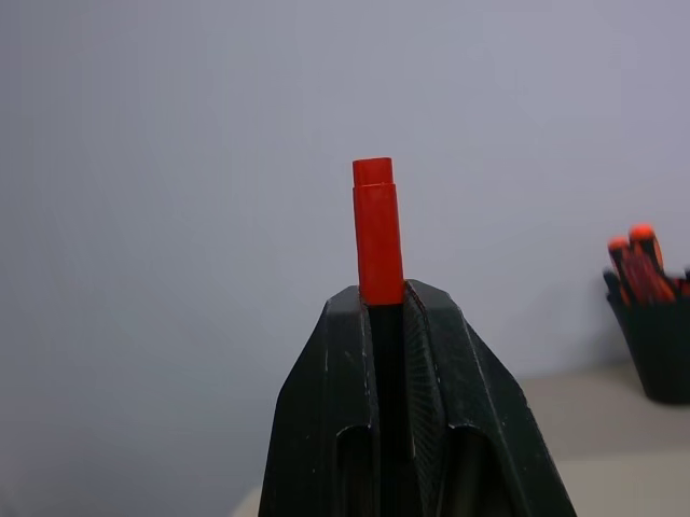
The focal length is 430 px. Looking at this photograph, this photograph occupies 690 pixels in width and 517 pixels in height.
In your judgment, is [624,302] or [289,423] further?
[624,302]

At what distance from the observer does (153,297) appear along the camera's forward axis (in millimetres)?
791

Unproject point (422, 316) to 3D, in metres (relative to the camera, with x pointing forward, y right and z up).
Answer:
(0.078, 0.014, -0.010)

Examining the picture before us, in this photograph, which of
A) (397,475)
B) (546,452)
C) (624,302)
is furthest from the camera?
(624,302)

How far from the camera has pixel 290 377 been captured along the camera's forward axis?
6.8 cm

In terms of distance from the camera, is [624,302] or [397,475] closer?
[397,475]

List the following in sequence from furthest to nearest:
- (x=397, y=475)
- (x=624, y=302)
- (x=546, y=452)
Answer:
(x=624, y=302) > (x=397, y=475) > (x=546, y=452)

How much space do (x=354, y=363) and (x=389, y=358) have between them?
23mm

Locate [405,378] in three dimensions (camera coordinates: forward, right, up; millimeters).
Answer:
(85, 12, -24)

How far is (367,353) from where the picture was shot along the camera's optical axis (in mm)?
70

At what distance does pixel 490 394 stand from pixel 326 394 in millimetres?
24

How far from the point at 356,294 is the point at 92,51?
925 millimetres

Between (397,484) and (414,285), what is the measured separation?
0.040 metres

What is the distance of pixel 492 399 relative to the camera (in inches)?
2.45

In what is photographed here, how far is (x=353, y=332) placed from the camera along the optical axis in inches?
2.97

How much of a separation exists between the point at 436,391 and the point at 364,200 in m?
0.049

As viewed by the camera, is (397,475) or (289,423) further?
(397,475)

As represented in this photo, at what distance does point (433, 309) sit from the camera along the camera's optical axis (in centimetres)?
7.8

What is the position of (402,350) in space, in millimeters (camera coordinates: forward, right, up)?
(89, 12, -19)

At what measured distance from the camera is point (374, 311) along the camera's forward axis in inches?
3.62

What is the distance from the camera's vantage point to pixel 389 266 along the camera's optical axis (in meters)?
0.094

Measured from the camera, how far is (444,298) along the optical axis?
83mm
